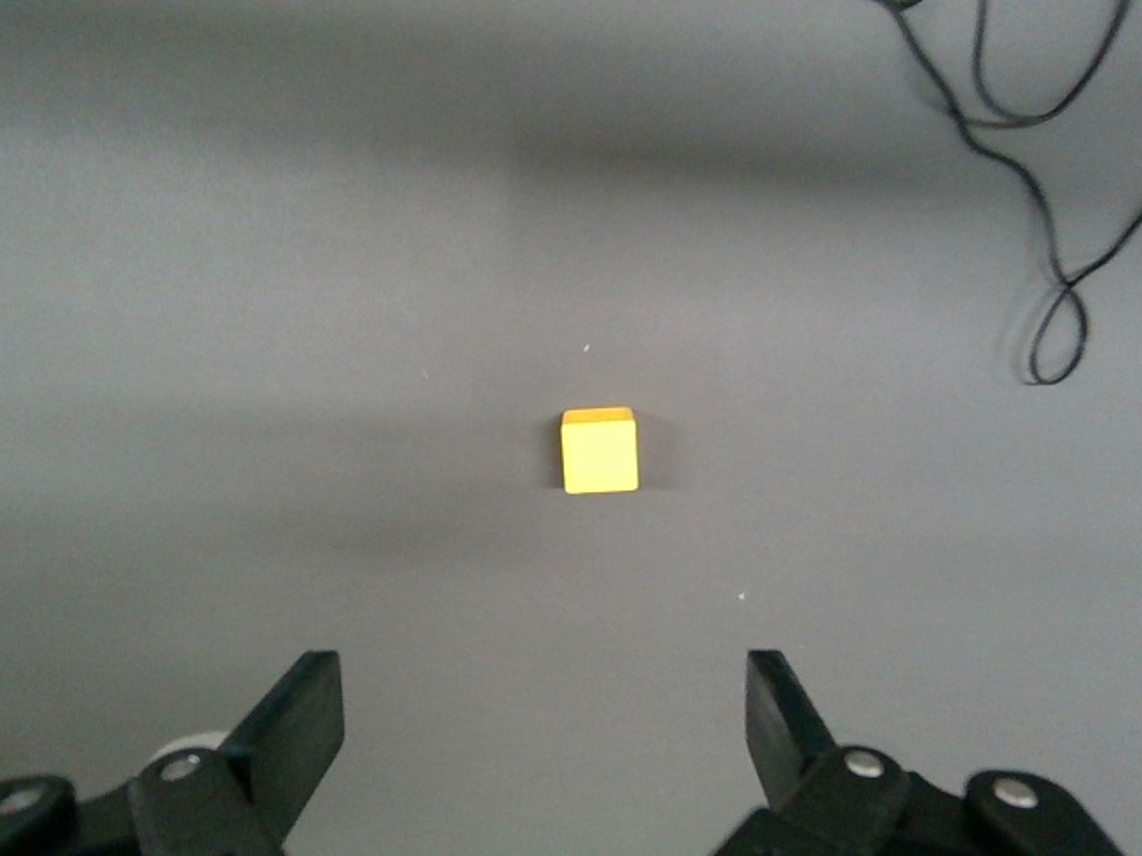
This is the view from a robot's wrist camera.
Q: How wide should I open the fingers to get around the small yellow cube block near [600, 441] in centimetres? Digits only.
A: 5.0
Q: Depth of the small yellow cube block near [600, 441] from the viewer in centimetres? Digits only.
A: 47.7
